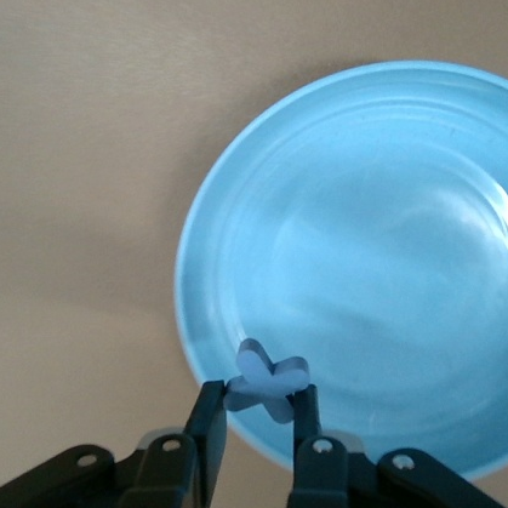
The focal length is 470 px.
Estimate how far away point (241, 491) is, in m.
0.265
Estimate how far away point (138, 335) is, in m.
0.243
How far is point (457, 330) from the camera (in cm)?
23.4
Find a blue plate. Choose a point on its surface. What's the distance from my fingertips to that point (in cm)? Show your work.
Where the fingertips would meet: at (258, 427), depth ≈ 16.4 cm
Blue plate: at (411, 227), depth ≈ 22.2 cm
Forward = object depth - fingertip depth = 22.2 - 16.4 = 5.8 cm
Right of the fingertips ≈ 6.9 cm
Down from the fingertips ≈ -7.3 cm
Distance = √(forward² + right² + down²) = √(5.8² + 6.9² + (-7.3)²) = 11.6 cm
